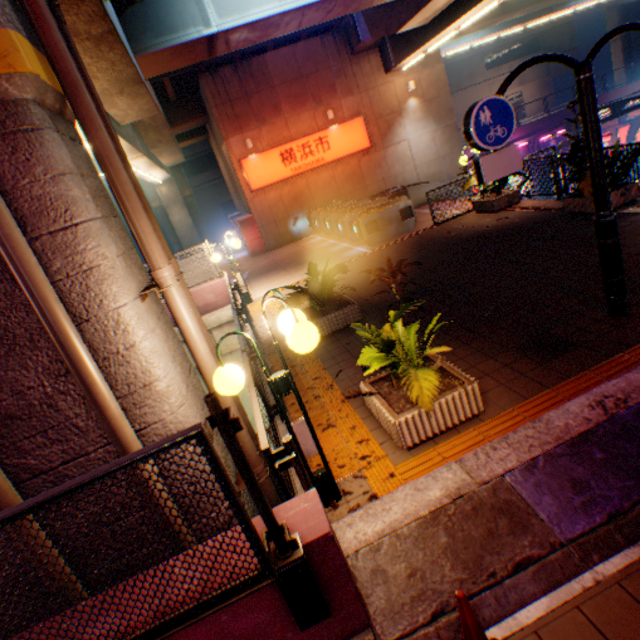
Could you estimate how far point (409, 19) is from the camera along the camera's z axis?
14.1 m

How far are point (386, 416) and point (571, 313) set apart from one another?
3.44m

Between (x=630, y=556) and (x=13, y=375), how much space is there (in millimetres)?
5115

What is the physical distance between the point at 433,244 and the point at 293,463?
31.4 ft

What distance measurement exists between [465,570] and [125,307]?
360 centimetres

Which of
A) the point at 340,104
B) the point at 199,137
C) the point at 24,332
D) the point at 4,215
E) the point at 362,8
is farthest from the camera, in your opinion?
the point at 199,137

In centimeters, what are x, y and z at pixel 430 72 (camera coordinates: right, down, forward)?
(579, -1306, 2048)

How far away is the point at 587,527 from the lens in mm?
3349

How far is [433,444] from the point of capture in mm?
4539

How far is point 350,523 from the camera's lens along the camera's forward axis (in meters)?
3.90

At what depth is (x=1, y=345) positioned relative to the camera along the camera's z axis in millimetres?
3386

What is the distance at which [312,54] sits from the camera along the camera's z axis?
61.6 feet

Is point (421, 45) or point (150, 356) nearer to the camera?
point (150, 356)

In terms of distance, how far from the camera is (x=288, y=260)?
1679 centimetres

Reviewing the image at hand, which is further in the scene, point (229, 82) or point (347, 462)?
point (229, 82)

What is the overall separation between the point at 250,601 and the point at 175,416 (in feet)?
5.84

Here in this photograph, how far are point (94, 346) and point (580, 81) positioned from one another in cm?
586

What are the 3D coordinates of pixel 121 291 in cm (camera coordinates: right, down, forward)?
(-183, -28, 362)

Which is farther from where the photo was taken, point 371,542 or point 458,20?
point 458,20

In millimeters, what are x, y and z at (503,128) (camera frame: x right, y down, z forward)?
(2008, -2108, 4342)

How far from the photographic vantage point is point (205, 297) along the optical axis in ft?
42.0

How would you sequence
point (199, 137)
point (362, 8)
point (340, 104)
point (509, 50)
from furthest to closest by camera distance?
point (509, 50), point (199, 137), point (340, 104), point (362, 8)

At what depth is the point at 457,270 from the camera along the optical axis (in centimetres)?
907
